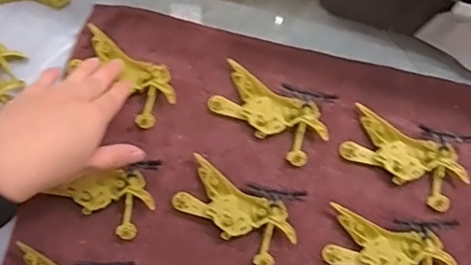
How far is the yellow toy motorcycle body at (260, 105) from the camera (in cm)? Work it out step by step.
Edge pixels: (230, 73), (328, 139)
Actual size ≈ 10.5 cm
Size in pixels = √((328 - 230)² + (139 - 73)²) = 118 px
Focal length ≈ 530 px
Distance = focal length × actual size / size in pixels = 530 × 10.5 / 118 = 47.2 cm
